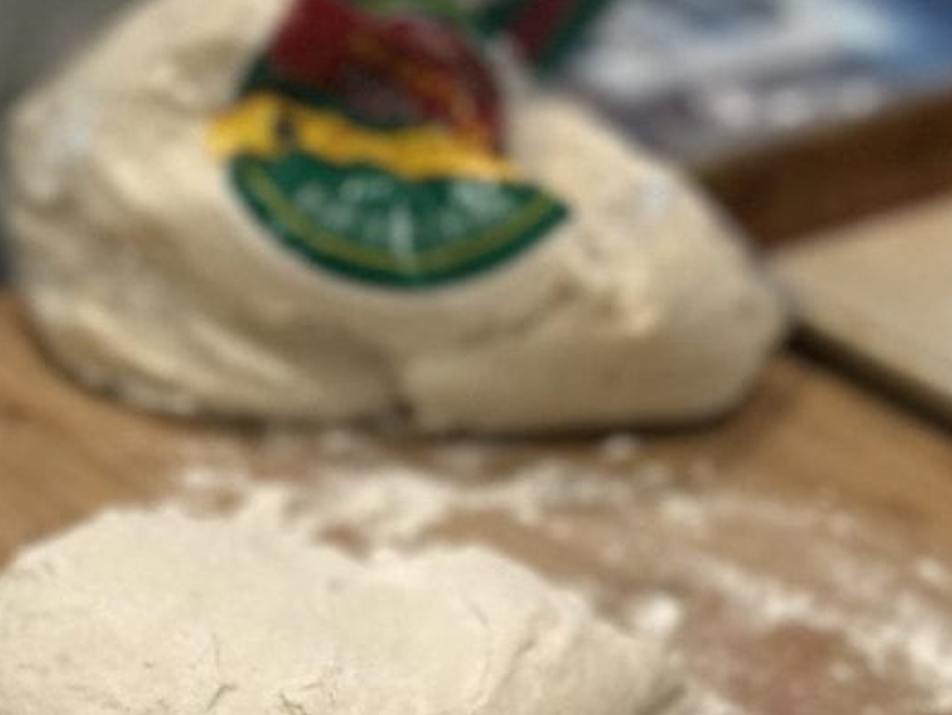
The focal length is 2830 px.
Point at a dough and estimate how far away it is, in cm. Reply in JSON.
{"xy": [325, 333], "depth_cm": 80.1}
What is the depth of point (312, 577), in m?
0.675
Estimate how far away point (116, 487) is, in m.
0.789
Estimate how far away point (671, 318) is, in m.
0.796
